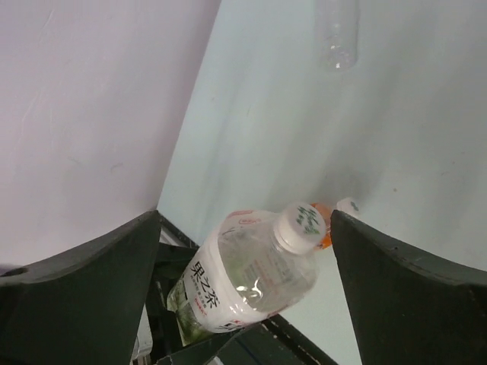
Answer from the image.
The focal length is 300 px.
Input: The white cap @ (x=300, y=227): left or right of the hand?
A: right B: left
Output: A
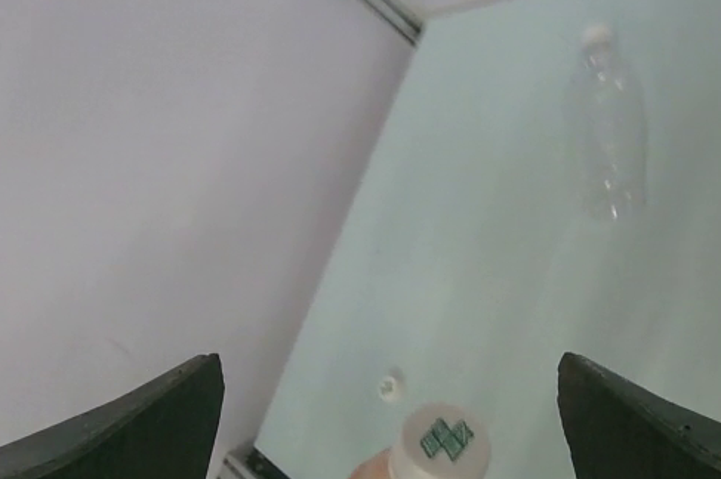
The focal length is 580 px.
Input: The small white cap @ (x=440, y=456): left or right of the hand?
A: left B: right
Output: B
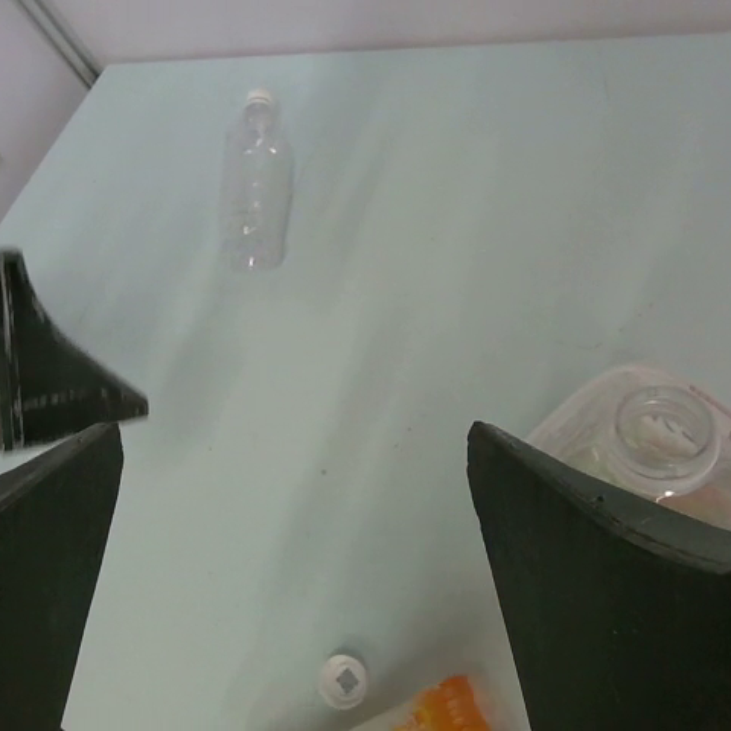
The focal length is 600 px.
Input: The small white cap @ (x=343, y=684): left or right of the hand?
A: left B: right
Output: B
